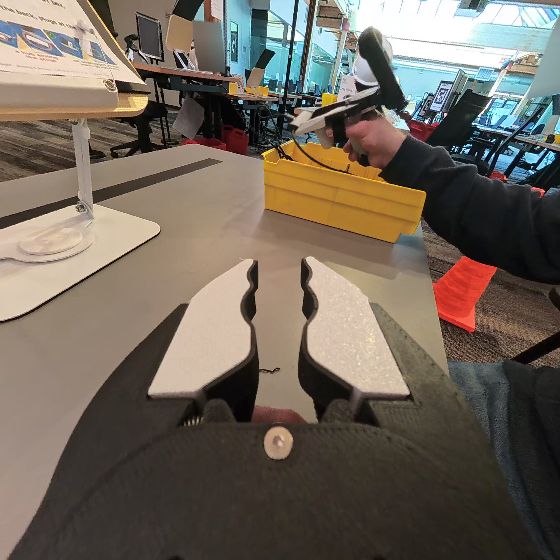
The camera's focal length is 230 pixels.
Q: Is the gap between the camera and the surface at (178, 194) smaller than 37 cm?
A: No.
Q: Is the gap between the camera and the surface at (214, 100) smaller than 600 cm?
A: Yes.
Q: Is the gap between the camera and the surface at (8, 194) smaller than 30 cm?
A: No.
Q: Is the gap between the camera and the surface at (405, 208) smaller than 70 cm?
A: Yes.
Q: Is the gap between the camera and the surface at (158, 108) smaller than 100 cm?
A: No.
